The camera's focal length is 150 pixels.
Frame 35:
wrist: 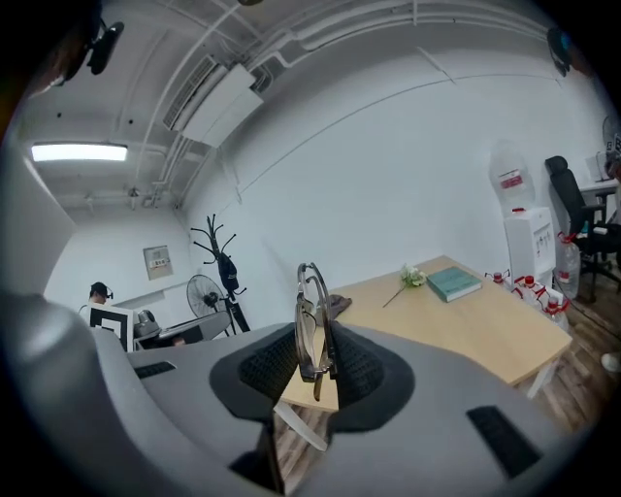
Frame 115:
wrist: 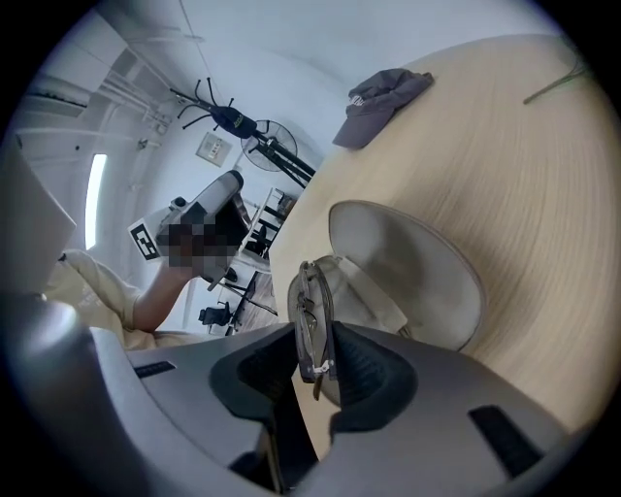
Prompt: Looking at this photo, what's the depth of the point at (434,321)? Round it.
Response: About 0.1 metres.

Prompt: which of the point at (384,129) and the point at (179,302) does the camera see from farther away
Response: The point at (179,302).

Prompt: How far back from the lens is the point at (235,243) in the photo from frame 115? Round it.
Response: About 0.2 metres.

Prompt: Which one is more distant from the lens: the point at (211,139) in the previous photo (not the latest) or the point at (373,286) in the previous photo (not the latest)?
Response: The point at (211,139) in the previous photo (not the latest).

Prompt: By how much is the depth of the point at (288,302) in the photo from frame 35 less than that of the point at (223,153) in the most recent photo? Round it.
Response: 0.6 metres.

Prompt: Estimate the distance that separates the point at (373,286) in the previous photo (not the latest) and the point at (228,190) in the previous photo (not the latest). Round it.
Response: About 2.3 metres.

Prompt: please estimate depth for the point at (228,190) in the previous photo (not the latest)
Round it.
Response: About 2.0 metres.

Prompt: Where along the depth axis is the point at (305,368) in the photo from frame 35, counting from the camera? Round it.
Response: About 0.1 metres.

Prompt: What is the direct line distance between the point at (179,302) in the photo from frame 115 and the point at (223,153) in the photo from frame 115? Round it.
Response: About 3.7 metres.

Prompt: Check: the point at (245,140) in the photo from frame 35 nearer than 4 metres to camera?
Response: Yes.

